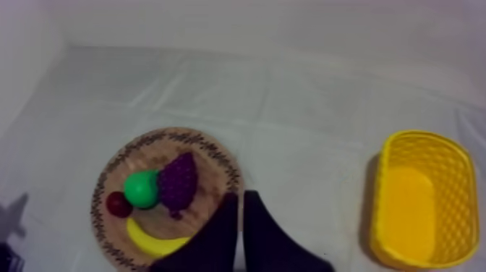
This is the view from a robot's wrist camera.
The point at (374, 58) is 47 mm above the table.
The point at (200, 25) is 73 mm above the table.
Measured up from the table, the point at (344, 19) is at 127 mm.
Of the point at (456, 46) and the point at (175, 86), the point at (456, 46) is higher.
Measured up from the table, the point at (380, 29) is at 122 mm.
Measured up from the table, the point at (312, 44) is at 51 mm.
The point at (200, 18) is 95 mm above the table.
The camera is 458 mm above the table.
